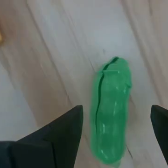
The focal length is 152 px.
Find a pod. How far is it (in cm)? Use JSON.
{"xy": [109, 112], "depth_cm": 11.1}
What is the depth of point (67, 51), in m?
0.14
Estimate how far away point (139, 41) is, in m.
0.14
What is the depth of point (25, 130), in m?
0.13
